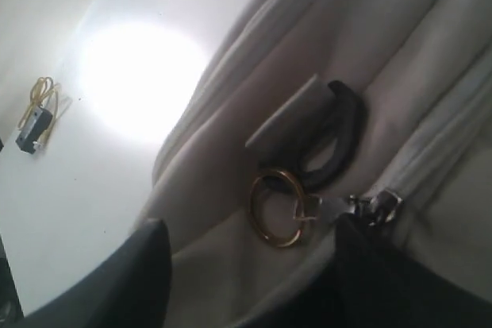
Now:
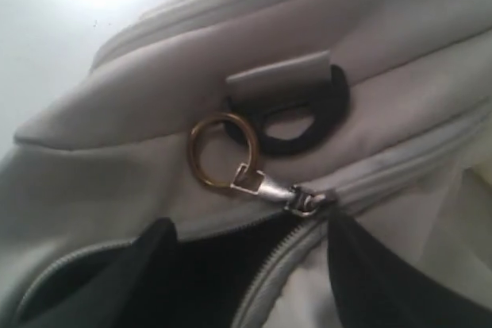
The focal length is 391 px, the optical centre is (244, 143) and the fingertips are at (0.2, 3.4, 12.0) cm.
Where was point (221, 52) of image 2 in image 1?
[233, 126]
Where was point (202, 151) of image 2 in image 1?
[263, 217]
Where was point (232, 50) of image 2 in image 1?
[242, 119]
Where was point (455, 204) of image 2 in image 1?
out of view
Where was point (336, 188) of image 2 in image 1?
[390, 185]
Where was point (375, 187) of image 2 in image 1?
[430, 164]
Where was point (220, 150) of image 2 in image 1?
[276, 209]
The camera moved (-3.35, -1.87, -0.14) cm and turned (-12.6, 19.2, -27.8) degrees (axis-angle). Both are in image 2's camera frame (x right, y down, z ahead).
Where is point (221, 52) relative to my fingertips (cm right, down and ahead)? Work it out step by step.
Same point in image 1: (233, 126)
Lens distortion: small
Corrected for the turn = (233, 126) rotated by (12.6, -19.2, 27.8) degrees = (130, -1)
Disparity in x = 130 - 221 = -91 px
Pixels from centre = 130 - 244 = -114 px
Depth = (focal length * move right - pixels from centre * move ahead) / disparity = (391 * (-3.35) - (-114) * (-0.14)) / (-91) = (-1309.85 - 15.96) / (-91) = -1325.81 / (-91) = 14.6 cm
Right of the camera = (x - centre x) * depth / focal length = (221 - 244) * 14.6 / 391 = -0.9 cm
Down from the camera = (y - centre y) * depth / focal length = (52 - 143) * 14.6 / 391 = -3.4 cm
Offset = (right, down, depth) - fingertips = (-0.9, -3.4, 14.6) - (0.2, 3.4, 12.0) = (-1.1, -6.8, 2.6) cm
Between the fingers? no
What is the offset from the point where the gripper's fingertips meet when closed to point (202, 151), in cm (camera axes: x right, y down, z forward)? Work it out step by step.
Same point in image 1: (263, 217)
Lens distortion: small
Corrected for the turn = (263, 217) rotated by (12.6, -19.2, 27.8) degrees = (117, 102)
Disparity in x = 117 - 202 = -85 px
Pixels from centre = 117 - 244 = -127 px
Depth = (focal length * move right - pixels from centre * move ahead) / disparity = (391 * (-3.35) - (-127) * (-0.14)) / (-85) = (-1309.85 - 17.78) / (-85) = -1327.63 / (-85) = 15.6 cm
Right of the camera = (x - centre x) * depth / focal length = (202 - 244) * 15.6 / 391 = -1.7 cm
Down from the camera = (y - centre y) * depth / focal length = (151 - 143) * 15.6 / 391 = 0.3 cm
Offset = (right, down, depth) - fingertips = (-1.7, 0.3, 15.6) - (0.2, 3.4, 12.0) = (-1.9, -3.1, 3.6) cm
Between the fingers? no
